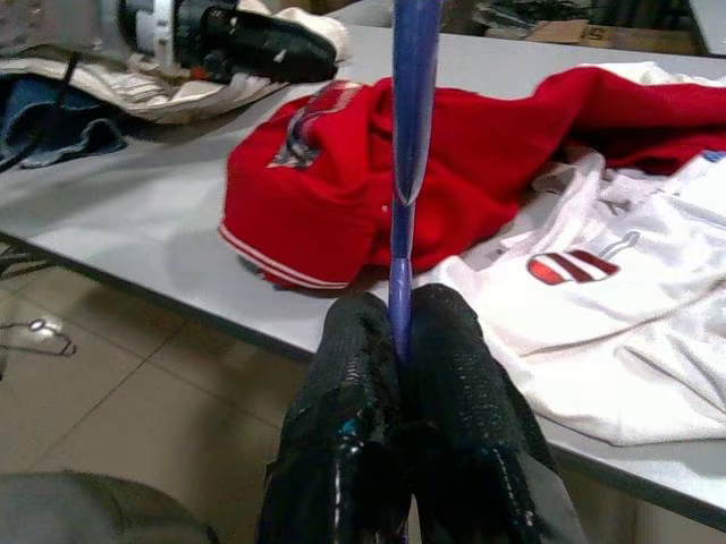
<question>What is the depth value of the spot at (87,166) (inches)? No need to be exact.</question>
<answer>Approximately 17 inches</answer>
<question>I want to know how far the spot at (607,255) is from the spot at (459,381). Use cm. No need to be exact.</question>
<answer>Approximately 25 centimetres</answer>
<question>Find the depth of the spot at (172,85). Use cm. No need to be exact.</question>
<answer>Approximately 50 centimetres</answer>
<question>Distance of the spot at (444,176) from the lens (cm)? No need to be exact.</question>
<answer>Approximately 28 centimetres</answer>
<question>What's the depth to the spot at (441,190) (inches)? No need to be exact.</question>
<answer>Approximately 11 inches</answer>
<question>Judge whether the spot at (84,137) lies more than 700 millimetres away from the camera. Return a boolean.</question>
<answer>False</answer>
